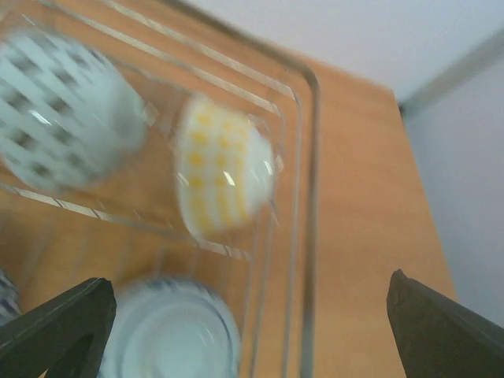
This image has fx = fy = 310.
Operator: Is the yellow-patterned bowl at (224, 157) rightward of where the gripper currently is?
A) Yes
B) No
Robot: B) No
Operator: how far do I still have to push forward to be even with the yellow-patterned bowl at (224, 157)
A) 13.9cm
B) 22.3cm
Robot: A) 13.9cm
